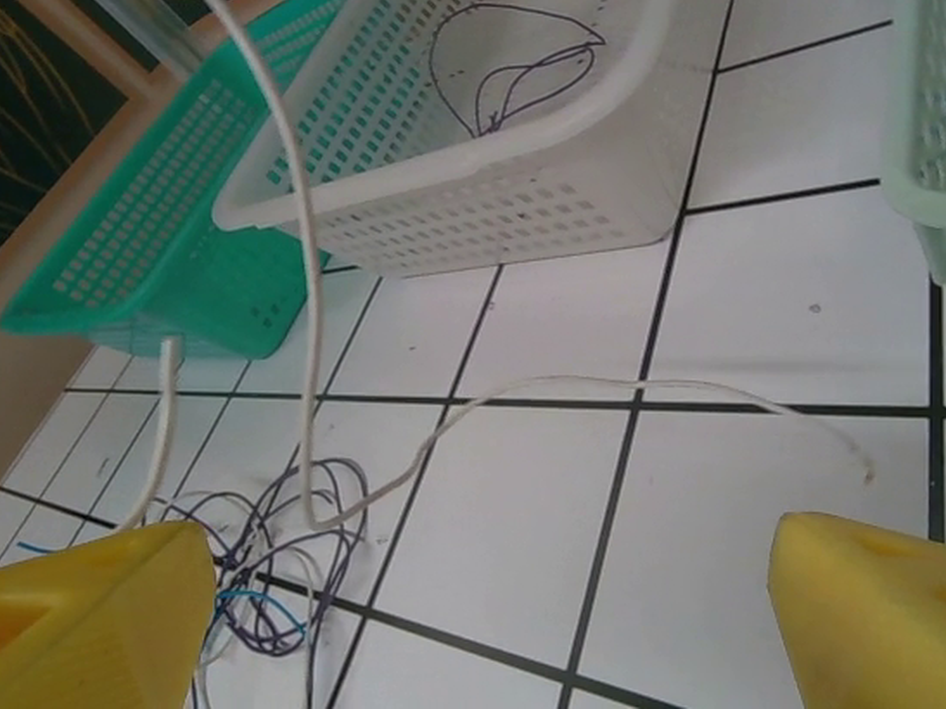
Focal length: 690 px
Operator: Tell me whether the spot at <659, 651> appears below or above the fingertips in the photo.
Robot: below
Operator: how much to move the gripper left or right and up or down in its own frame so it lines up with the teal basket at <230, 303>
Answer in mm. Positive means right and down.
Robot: -153, 116
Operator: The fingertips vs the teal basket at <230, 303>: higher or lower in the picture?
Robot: lower
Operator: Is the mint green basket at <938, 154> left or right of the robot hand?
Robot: right
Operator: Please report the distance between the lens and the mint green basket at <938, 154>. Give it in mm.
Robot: 192
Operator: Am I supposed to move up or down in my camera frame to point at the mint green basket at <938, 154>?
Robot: up
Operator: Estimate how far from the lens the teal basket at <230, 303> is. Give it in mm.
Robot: 420
